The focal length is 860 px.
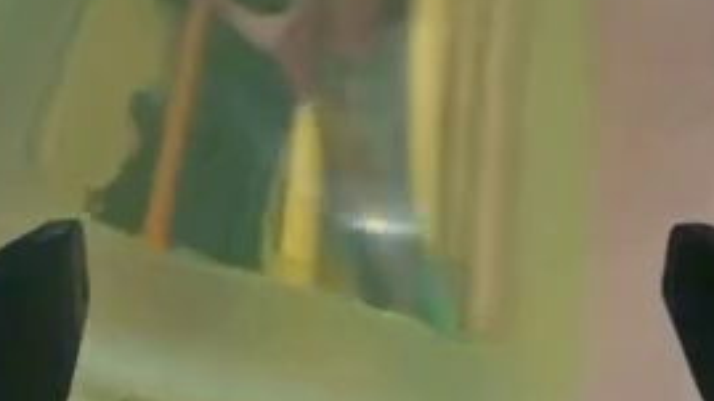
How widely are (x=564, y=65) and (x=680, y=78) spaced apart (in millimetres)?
40

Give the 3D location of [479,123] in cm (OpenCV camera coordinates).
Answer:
(3.3, -2.1, 23.8)

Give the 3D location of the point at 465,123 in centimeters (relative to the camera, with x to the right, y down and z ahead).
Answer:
(2.9, -2.1, 23.8)

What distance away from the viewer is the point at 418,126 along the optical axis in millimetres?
238

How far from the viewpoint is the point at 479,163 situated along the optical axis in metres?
0.234

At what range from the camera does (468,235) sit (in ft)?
0.741

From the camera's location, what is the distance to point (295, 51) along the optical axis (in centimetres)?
24.5

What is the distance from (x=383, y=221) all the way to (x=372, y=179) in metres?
0.012

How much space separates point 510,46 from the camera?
0.245m

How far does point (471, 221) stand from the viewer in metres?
0.227

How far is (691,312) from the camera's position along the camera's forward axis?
107mm

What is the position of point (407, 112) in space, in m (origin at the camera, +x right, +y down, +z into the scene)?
(0.014, -0.025, 0.240)

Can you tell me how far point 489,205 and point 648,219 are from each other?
4.8 centimetres

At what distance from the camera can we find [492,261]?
22.3 cm

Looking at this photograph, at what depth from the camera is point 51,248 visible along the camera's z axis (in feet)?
0.319
